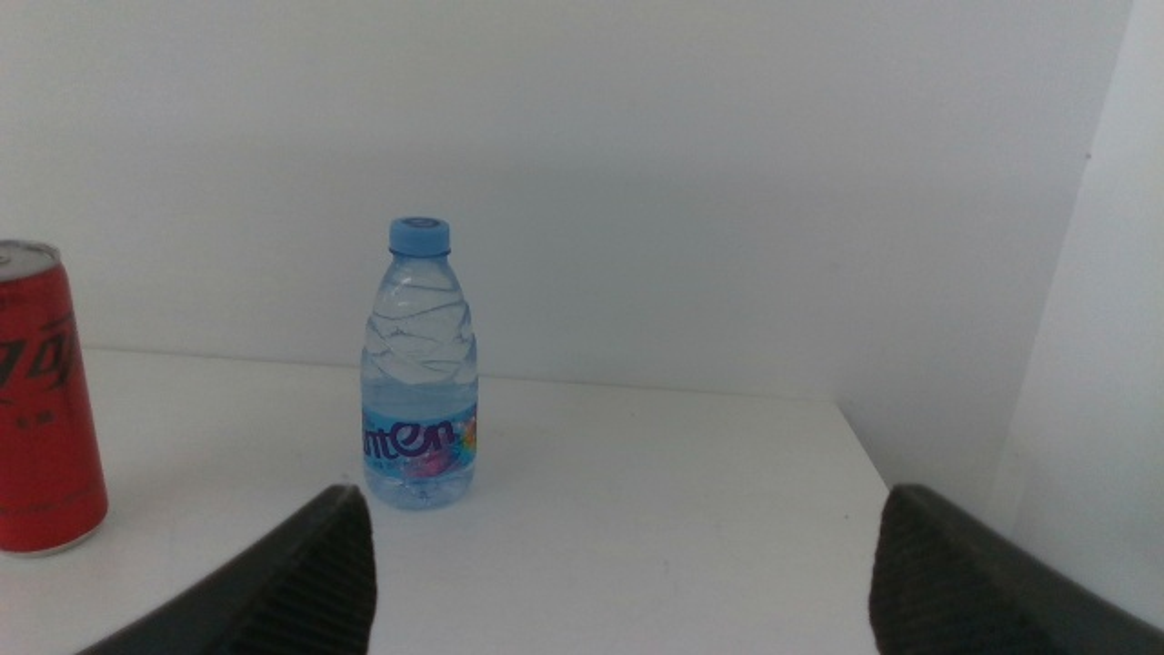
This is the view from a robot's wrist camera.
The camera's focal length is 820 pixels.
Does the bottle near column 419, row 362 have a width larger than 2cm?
Yes.

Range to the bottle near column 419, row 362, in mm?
About 444mm.

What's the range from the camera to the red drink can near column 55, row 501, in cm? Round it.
About 41cm.

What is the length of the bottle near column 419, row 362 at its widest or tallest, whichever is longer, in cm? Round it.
About 16cm.

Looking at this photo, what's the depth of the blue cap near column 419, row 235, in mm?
About 433mm.

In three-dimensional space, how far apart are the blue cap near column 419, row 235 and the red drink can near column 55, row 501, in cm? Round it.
About 22cm.

